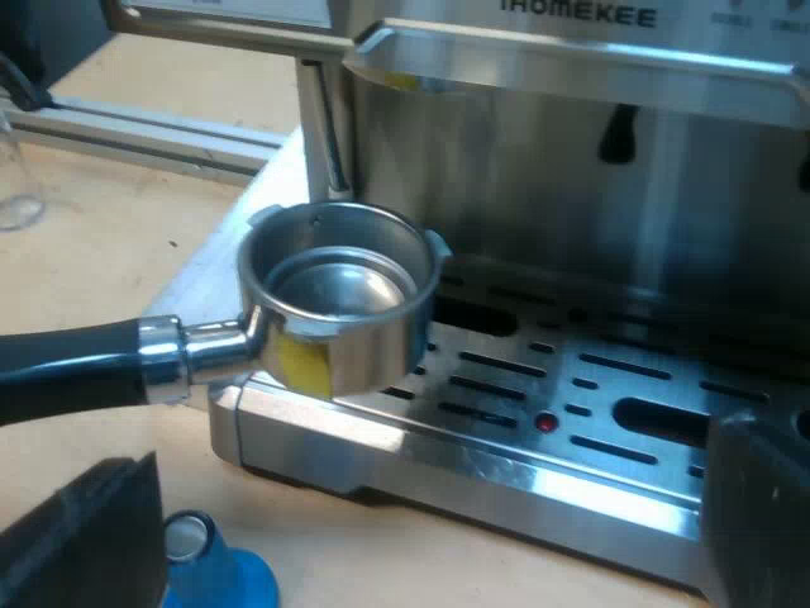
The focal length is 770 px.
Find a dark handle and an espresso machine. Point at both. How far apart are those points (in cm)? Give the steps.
Dark handle: pixel (71, 370), depth ≈ 22.4 cm
Espresso machine: pixel (603, 157), depth ≈ 27.0 cm
Difference across the image ≈ 17.9 cm
Depth difference = 27.0 - 22.4 = 4.6 cm
Total distance = √(difference across the image² + depth difference²) = √(17.9² + 4.6²) = 18.5 cm
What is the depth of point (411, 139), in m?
0.38
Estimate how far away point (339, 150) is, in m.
0.39
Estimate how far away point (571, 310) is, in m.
0.39
